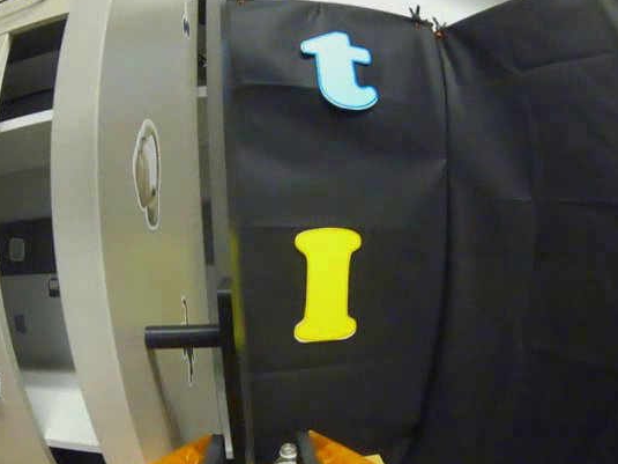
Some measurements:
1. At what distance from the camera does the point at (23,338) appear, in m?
about 0.528 m
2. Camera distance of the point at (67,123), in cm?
about 9.1 cm
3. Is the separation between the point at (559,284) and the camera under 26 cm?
no
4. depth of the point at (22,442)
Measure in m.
about 0.288 m
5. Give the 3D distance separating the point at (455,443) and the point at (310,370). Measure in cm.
about 46.5 cm
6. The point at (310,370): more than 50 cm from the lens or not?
yes
